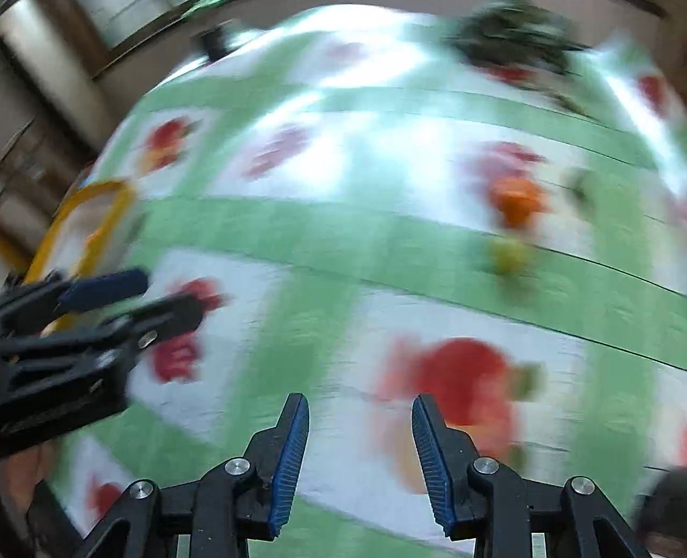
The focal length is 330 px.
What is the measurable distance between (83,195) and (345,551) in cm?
49.9

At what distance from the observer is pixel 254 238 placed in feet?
0.850

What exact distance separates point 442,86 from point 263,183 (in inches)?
8.87

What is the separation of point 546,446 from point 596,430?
34 millimetres

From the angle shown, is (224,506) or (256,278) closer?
(224,506)

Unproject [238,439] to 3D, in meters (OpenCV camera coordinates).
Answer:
(-0.067, 0.098, 0.181)

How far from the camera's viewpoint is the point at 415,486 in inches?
5.74

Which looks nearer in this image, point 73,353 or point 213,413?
point 73,353

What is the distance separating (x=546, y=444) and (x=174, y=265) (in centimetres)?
31.2

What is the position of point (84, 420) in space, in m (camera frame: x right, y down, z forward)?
(-0.081, 0.040, 0.072)

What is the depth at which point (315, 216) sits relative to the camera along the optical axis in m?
0.253

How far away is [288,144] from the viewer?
314 millimetres

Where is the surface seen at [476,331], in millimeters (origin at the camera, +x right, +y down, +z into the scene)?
(78, 30, 180)

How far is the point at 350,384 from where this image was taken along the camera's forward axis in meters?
0.183

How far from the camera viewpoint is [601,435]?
12.8 centimetres

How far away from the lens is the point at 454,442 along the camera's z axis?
8.2 cm

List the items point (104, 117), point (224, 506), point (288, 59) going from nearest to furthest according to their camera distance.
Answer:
point (224, 506) → point (288, 59) → point (104, 117)

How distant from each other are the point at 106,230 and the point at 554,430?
1.357 feet

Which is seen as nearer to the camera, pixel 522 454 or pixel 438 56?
pixel 522 454

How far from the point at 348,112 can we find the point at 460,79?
141 millimetres

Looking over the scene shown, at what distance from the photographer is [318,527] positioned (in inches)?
5.69

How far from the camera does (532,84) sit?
29.7cm

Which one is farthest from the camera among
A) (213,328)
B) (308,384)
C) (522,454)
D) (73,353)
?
(213,328)
